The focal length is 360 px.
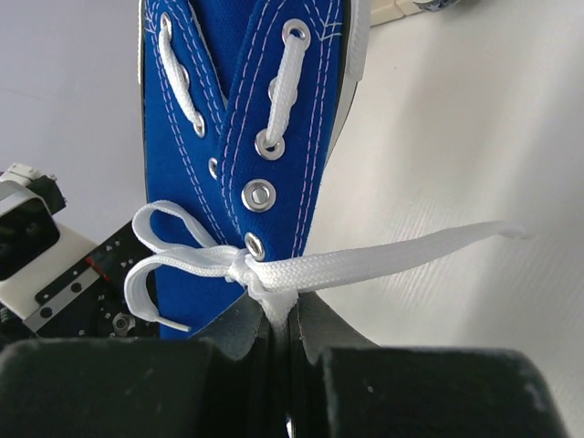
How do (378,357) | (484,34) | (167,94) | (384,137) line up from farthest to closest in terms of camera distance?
(384,137)
(484,34)
(167,94)
(378,357)

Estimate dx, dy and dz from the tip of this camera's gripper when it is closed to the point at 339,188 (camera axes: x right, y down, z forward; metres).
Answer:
(0.062, -0.061, 0.289)

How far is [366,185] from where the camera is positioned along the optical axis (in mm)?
407

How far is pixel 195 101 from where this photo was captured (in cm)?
12.5

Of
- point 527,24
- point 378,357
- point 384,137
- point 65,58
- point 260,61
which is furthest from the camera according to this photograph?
point 65,58

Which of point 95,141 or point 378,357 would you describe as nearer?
point 378,357

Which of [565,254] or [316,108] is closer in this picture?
[316,108]

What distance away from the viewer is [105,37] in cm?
72.7

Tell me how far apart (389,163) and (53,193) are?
1.012ft

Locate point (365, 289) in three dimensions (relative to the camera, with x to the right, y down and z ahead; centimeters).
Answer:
(7.9, 7.2, 38.2)

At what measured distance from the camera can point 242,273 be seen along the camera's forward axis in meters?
0.113

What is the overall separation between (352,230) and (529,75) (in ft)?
0.715

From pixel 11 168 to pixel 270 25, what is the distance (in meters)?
0.193

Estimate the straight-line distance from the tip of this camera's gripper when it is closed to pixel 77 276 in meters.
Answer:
0.152

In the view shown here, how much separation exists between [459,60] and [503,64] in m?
0.044

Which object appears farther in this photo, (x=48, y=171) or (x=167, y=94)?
(x=48, y=171)

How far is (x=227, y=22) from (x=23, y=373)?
0.361 feet

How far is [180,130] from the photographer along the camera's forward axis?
0.443ft

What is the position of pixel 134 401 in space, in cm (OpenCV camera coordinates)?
(-1.3, 1.5, 3.0)

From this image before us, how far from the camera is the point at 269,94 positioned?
10.6cm

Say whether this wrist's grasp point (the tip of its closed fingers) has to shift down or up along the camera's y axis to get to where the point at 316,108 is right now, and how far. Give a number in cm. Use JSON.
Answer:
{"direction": "up", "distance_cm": 5.5}

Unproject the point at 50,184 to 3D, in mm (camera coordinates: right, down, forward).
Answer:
(-143, -22, 210)

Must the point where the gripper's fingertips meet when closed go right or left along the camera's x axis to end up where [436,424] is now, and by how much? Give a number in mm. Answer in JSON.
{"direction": "right", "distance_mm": 16}

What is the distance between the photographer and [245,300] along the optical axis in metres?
0.100

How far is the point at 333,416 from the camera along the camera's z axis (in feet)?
0.105

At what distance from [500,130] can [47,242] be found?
0.354 metres

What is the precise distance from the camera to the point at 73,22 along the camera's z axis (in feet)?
2.267
